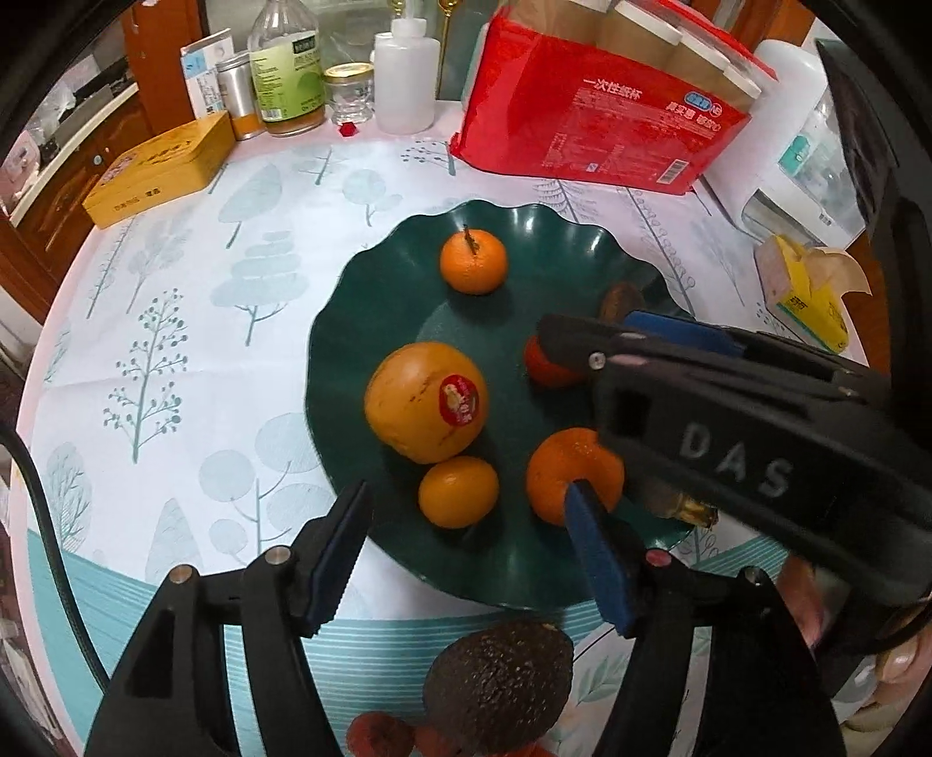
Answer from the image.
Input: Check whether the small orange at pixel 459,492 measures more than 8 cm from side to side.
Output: No.
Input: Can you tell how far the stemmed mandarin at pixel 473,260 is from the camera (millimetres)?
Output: 187 mm.
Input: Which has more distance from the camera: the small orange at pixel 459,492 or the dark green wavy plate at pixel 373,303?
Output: The dark green wavy plate.
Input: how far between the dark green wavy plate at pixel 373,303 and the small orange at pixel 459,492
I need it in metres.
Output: 0.112 m.
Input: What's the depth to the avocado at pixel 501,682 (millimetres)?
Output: 99 mm.
